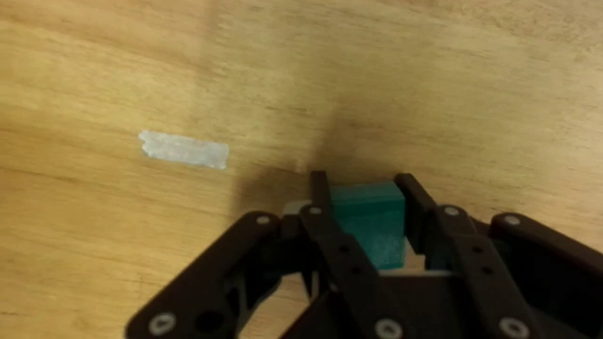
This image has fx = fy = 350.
- How far from the camera would you say the green block is? Roughly is fine.
- 142 millimeters
- distance camera the white strip at (170, 147)
Roughly is fine.
- 161 millimeters
- the white strip at (170, 147) how wide
Roughly is fine.
- 12 millimeters
- What would a ruler say the white strip at (170, 147) is, lengthwise? Roughly is fine.
- 39 millimeters
